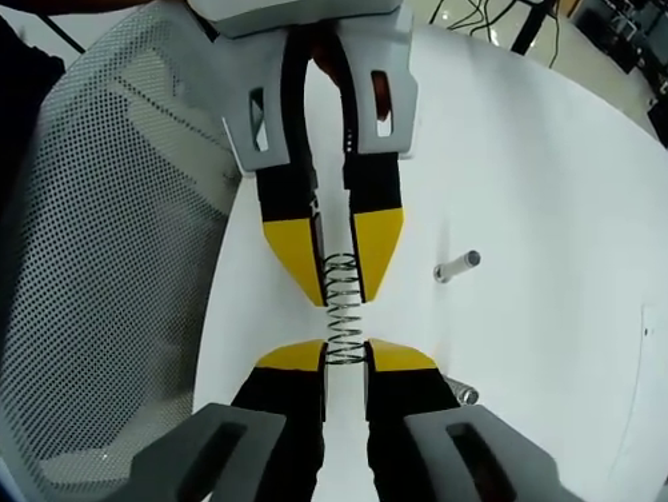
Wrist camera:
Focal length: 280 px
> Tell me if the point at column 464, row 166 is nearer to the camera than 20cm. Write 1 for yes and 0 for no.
0
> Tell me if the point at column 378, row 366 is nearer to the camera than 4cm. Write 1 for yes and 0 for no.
0
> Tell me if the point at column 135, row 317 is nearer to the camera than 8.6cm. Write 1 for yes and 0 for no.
0
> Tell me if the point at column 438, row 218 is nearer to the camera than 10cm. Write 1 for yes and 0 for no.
0
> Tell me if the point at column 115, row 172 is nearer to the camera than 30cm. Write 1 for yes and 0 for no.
1
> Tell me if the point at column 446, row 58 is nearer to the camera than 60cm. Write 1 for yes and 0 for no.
1
